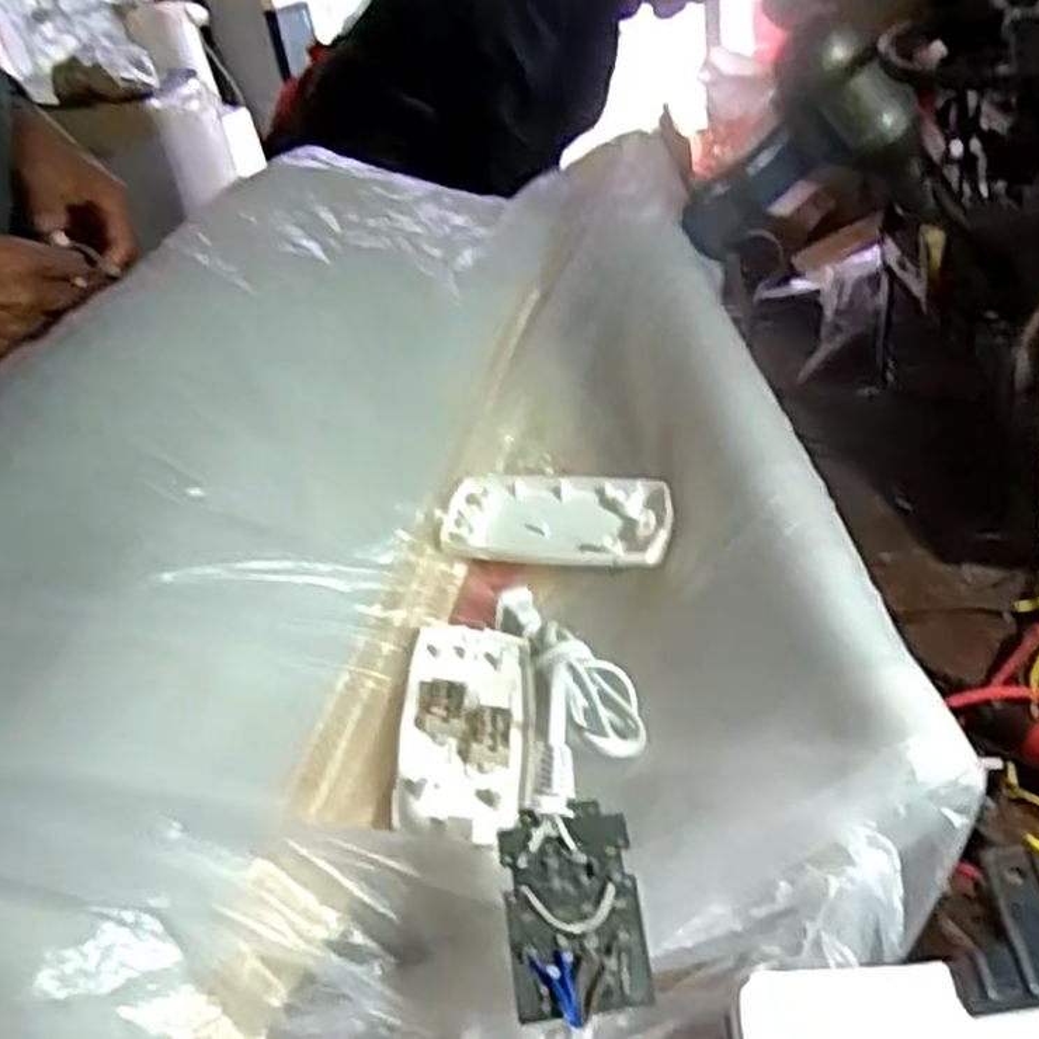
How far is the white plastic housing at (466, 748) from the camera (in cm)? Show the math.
Edges: (475, 628), (455, 841)
Physical size ≈ 8.7 cm
Size in pixels = √((475 − 455)² + (841 − 628)²) = 214 px
Focal length ≈ 1050 px
Distance = focal length × physical size / size in pixels = 1050 × 8.7 / 214 = 42.7 cm
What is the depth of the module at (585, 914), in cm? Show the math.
Edges: (554, 815), (580, 1028)
Physical size ≈ 6.5 cm
Size in pixels = √((580 − 554)² + (1028 − 815)²) = 215 px
Distance = focal length × physical size / size in pixels = 1050 × 6.5 / 215 = 31.7 cm
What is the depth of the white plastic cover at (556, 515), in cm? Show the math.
Edges: (442, 516), (673, 526)
Physical size ≈ 11.1 cm
Size in pixels = √((673 − 442)² + (526 − 516)²) = 231 px
Distance = focal length × physical size / size in pixels = 1050 × 11.1 / 231 = 50.5 cm
